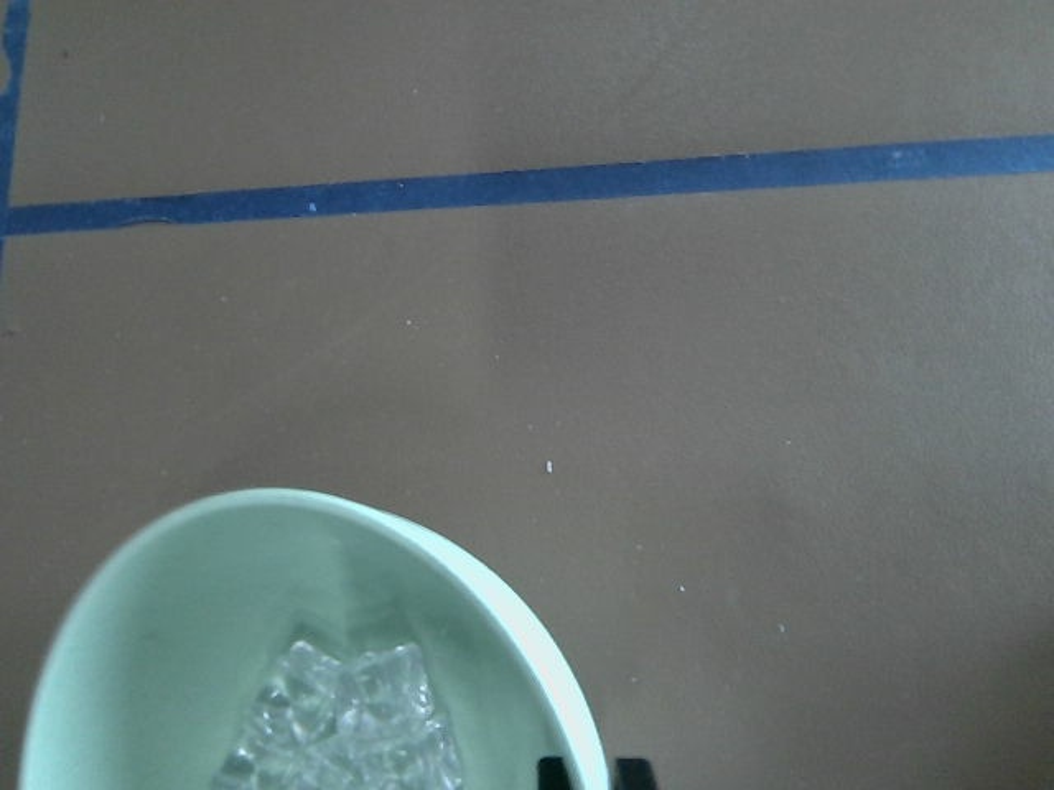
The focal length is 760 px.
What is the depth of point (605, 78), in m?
0.219
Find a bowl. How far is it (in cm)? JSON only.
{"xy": [165, 624], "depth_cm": 19.6}
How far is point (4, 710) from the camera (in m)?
0.227
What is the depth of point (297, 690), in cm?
19.9
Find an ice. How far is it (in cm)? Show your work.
Location: (346, 724)
Edges: (247, 715), (445, 715)
Size in pixels = 445 − 247 = 198 px
True size ≈ 5.3 cm
Distance from the camera = focal length × true size / size in pixels = 760 × 5.3 / 198 = 20.3 cm
